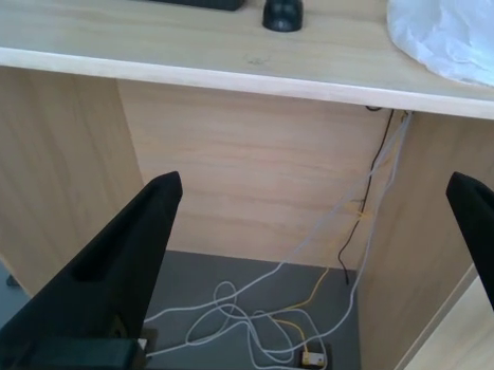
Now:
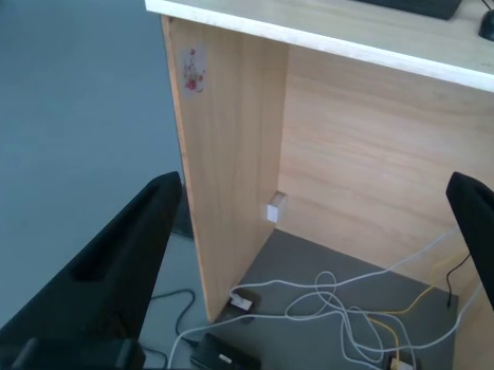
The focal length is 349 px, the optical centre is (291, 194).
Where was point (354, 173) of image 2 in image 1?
[224, 177]
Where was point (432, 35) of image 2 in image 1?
[191, 32]
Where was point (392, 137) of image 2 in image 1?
[249, 135]
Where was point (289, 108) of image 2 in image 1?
[132, 122]
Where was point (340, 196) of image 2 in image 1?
[217, 202]
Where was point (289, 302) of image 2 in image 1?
[188, 327]
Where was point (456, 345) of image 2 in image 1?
[359, 317]
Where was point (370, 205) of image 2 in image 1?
[250, 205]
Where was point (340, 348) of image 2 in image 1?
[249, 359]
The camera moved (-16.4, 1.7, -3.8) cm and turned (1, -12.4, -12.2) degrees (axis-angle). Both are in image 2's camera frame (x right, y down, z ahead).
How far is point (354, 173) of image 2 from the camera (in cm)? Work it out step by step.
Same point in image 1: (224, 177)
Lens distortion: small
With the camera's turn undone = (224, 177) rotated by (-1, 12.4, 12.2) degrees = (304, 178)
Parallax in x = 304 − 354 = -50 px
Pixels from centre = 304 − 291 = 13 px
Depth = (focal length × move right − pixels from centre × move ahead) ÷ parallax = (349 × (-16.4) − 13 × (-3.8)) ÷ (-50) = (-5723.6 − (-49.4)) ÷ (-50) = -5674.2 ÷ (-50) = 113.5 cm
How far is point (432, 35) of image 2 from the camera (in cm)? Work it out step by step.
Same point in image 1: (191, 32)
Lens distortion: small
With the camera's turn undone = (191, 32) rotated by (-1, 12.4, 12.2) degrees = (303, 35)
Parallax in x = 303 − 432 = -129 px
Pixels from centre = 303 − 291 = 12 px
Depth = (focal length × move right − pixels from centre × move ahead) ÷ parallax = (349 × (-16.4) − 12 × (-3.8)) ÷ (-129) = (-5723.6 − (-45.6)) ÷ (-129) = -5678 ÷ (-129) = 44.0 cm
